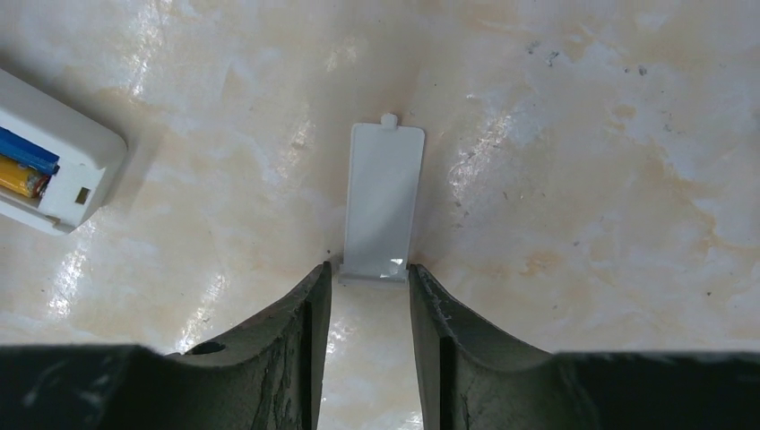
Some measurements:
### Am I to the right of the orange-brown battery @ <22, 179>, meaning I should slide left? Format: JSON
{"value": true}

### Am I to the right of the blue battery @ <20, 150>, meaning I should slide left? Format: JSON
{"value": true}

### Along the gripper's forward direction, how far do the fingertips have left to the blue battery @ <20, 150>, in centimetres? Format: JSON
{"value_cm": 0.7}

